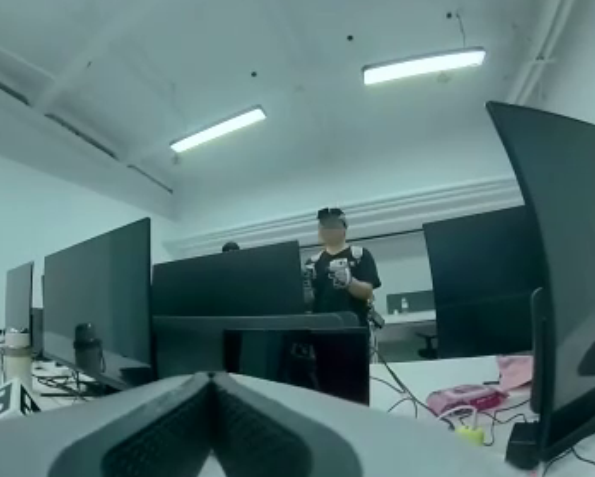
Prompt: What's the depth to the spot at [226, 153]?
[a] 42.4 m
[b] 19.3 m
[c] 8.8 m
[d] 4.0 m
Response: d

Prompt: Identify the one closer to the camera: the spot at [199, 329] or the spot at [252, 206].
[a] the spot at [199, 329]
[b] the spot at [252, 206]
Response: a

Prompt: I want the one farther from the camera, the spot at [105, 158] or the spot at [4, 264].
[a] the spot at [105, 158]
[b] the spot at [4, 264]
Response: a

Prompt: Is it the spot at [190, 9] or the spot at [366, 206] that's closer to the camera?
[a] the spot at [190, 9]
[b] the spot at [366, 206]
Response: a

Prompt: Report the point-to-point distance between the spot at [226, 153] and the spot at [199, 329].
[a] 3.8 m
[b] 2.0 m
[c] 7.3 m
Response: a

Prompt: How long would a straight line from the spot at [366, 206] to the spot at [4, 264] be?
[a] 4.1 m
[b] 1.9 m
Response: a

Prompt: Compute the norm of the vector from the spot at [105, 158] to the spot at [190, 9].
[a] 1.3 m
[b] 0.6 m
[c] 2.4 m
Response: c

